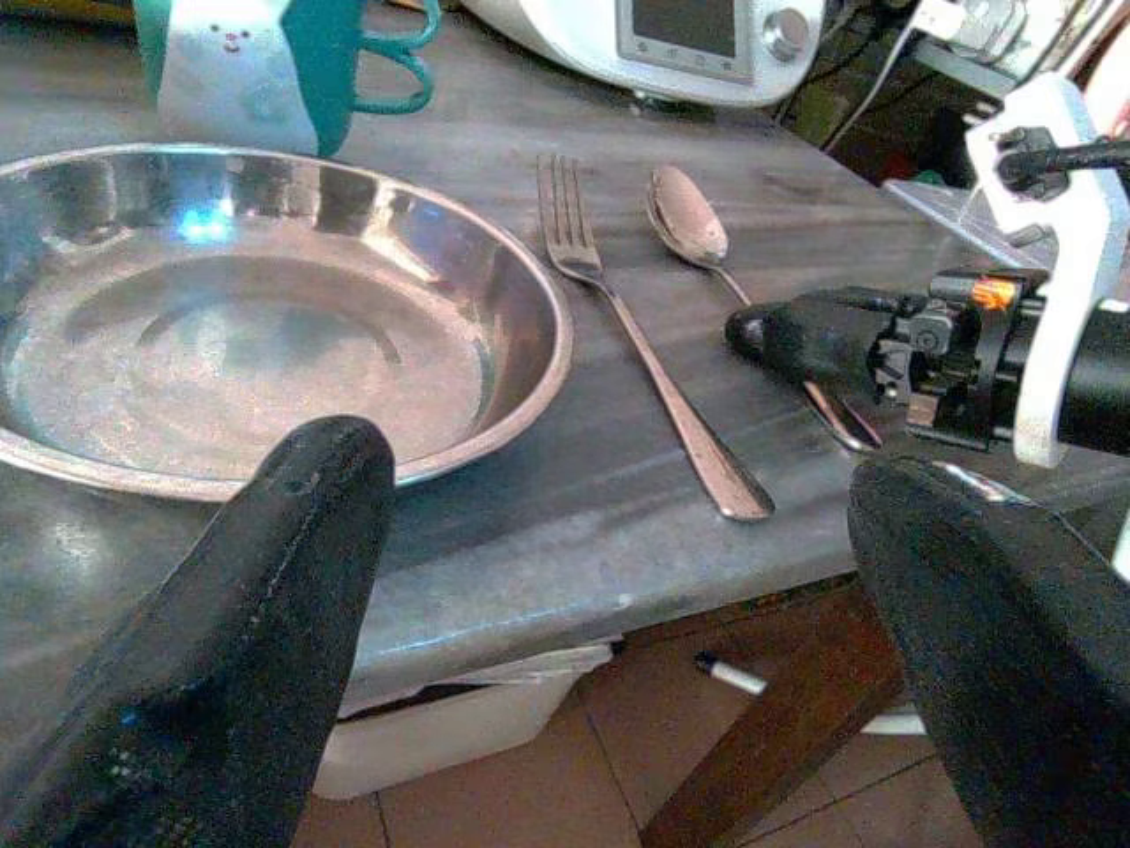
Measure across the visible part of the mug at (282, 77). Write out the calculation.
Physical span ≈ 10.6 cm
Opposite edges: (147, 77), (431, 77)
Apparent span = 431 - 147 = 284 px
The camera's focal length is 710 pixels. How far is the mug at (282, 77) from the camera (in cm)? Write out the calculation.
Depth = focal length · physical span / apparent span = 710 · 10.6 / 284 = 26.5 cm
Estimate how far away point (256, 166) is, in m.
0.238
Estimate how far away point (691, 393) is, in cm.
25.7
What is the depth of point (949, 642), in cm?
7.8
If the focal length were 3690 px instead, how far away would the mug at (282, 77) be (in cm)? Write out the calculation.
Depth = focal length · physical span / apparent span = 3690 · 10.6 / 284 = 137.7 cm
